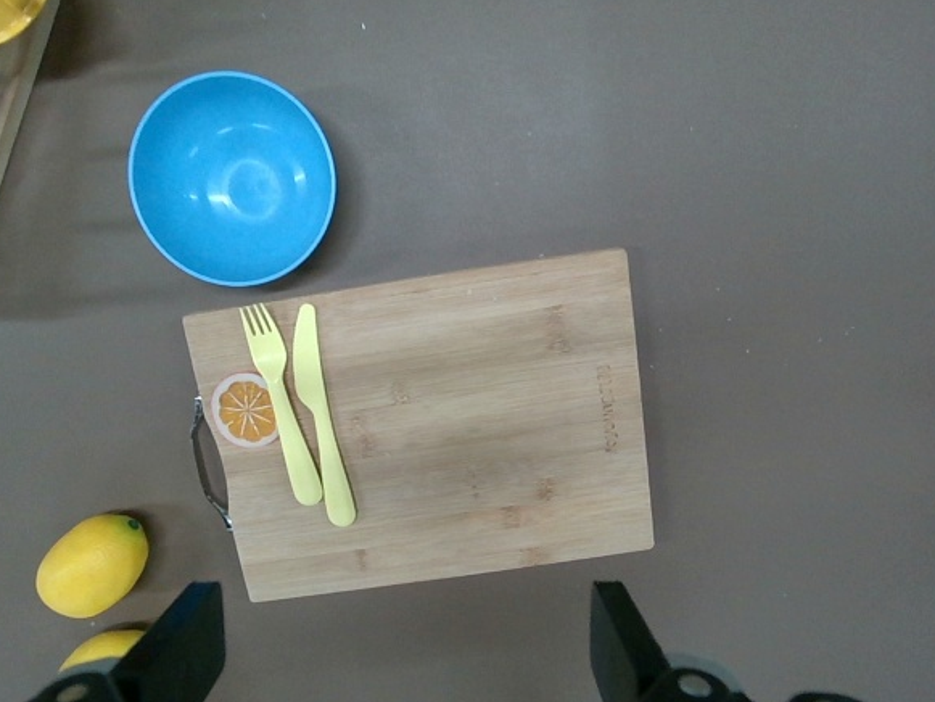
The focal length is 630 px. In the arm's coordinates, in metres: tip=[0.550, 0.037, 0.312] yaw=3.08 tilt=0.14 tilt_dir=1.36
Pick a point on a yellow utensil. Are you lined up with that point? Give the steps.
Yellow utensil: at (269, 353)
Spot straight below the gripper: (442, 352)
Error right in the image ≈ -0.126 m
Error up in the image ≈ 0.002 m
Image right, in the arm's axes = (cos(yaw), sin(yaw)) = (cos(3.08), sin(3.08)) = (-0.998, 0.062)
Image up, in the arm's axes = (-sin(yaw), cos(yaw)) = (-0.062, -0.998)
Move = error right × image right + error up × image up = -0.126 × (-0.998, 0.062) + 0.002 × (-0.062, -0.998) = (0.126, -0.010) m
Goal = tip + move = (0.550, 0.037) + (0.126, -0.010) = (0.676, 0.027) m
Distance to move = √(0.126² + (-0.010)²) = 0.126 m
Lined up (within 0.02 m)? 0.126 ≥ 0.02, so no
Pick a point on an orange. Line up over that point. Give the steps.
Orange: at (240, 404)
Spot straight below the gripper: (442, 352)
Error right in the image ≈ -0.152 m
Error up in the image ≈ -0.036 m
Image right, in the arm's axes = (cos(yaw), sin(yaw)) = (cos(3.08), sin(3.08)) = (-0.998, 0.062)
Image up, in the arm's axes = (-sin(yaw), cos(yaw)) = (-0.062, -0.998)
Move = error right × image right + error up × image up = -0.152 × (-0.998, 0.062) + (-0.036) × (-0.062, -0.998) = (0.154, 0.027) m
Goal = tip + move = (0.550, 0.037) + (0.154, 0.027) = (0.704, 0.064) m
Distance to move = √(0.154² + 0.027²) = 0.156 m
Lined up already (within 0.02 m)? 0.156 ≥ 0.02, so no
